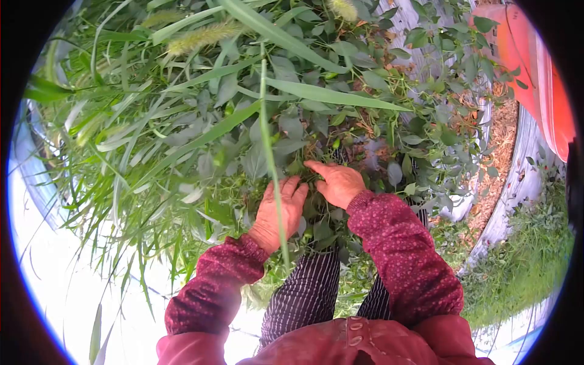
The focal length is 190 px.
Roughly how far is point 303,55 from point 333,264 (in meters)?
0.412

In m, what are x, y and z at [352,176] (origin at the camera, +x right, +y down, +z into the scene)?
(0.108, -0.015, 0.338)

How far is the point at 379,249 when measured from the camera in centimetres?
25.1

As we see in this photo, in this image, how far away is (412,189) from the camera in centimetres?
37.3

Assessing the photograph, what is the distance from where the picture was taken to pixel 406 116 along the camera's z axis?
0.383m

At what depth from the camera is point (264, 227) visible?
0.306 metres

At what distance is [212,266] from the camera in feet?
0.902

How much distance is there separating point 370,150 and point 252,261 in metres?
0.529

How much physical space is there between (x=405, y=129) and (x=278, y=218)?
381 mm

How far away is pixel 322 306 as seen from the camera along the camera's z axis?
1.170 ft

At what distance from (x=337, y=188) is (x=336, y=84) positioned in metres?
0.198

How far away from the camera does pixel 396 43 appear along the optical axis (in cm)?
31.6

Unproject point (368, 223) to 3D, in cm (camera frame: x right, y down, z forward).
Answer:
(11.4, 6.2, 27.1)

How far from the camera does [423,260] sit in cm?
20.0

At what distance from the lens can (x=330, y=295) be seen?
379mm

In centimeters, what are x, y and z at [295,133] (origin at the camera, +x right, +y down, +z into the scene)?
(0.1, -9.4, 34.3)
